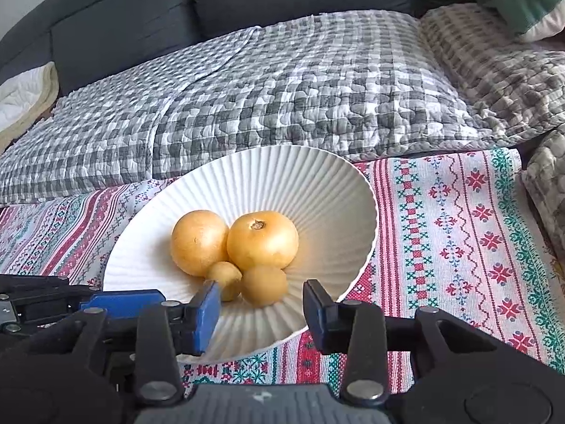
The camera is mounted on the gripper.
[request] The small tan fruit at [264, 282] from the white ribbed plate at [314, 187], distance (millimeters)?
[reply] 97 mm
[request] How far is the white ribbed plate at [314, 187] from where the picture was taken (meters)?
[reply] 0.28 m
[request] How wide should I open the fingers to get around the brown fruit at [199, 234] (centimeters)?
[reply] 4 cm
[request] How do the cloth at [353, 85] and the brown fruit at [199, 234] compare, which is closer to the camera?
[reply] The brown fruit
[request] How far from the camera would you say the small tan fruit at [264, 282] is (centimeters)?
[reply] 22 cm
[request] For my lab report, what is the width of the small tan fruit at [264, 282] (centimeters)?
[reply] 3 cm
